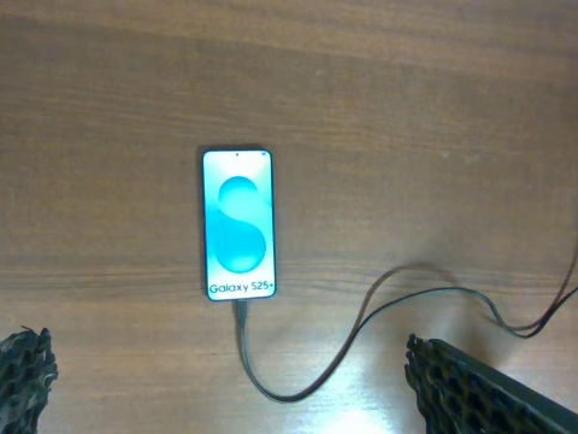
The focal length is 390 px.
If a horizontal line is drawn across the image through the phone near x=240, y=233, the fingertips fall below it.
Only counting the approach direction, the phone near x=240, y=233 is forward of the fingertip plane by 0.296 m.
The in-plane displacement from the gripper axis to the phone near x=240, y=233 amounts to 0.001 m to the right and 0.126 m down.
